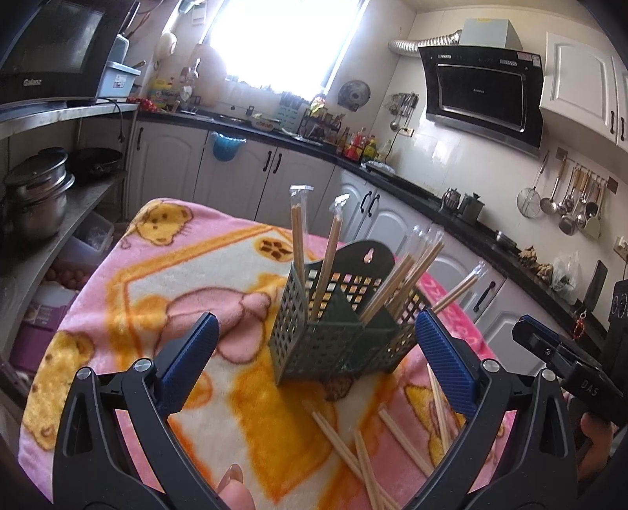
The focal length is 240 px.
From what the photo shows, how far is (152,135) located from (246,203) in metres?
0.707

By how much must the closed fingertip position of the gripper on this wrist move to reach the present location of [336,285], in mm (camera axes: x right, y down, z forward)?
(27, 5, 144)

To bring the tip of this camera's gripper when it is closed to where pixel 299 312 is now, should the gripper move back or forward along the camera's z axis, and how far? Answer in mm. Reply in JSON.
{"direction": "forward", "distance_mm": 80}

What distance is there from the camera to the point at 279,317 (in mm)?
269

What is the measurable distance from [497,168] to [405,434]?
1.467m

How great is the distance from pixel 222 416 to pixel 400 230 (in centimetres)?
102.6

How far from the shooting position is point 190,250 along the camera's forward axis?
0.393 metres

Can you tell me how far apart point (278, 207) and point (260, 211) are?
11.4cm

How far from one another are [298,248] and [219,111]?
1.744 meters

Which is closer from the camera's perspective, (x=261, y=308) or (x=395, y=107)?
(x=261, y=308)

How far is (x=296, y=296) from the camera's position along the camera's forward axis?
0.223 metres

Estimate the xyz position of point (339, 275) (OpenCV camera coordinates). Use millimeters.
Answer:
(29, 29, 274)

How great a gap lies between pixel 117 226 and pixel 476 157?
1992 mm

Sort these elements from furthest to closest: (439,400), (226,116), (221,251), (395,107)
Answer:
1. (395,107)
2. (226,116)
3. (221,251)
4. (439,400)

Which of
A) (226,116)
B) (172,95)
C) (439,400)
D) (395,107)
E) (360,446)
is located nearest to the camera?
(360,446)

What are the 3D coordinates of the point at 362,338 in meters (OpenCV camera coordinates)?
(0.052, 0.094, 0.242)

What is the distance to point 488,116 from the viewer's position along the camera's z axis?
3.220ft

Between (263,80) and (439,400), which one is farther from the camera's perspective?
(263,80)

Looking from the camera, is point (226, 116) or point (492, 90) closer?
point (492, 90)

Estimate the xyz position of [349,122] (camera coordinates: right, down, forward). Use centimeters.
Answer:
(31.1, -111.2, 188.4)

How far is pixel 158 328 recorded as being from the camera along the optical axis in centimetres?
22.6

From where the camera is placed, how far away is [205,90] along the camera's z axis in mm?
1314

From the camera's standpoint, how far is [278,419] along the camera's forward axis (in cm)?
20.1

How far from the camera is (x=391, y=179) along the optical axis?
3.904 ft

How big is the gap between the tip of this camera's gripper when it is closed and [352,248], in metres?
0.142

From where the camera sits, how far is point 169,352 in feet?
0.236

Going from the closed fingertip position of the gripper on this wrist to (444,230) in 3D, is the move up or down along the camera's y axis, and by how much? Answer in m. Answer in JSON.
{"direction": "up", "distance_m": 0.111}
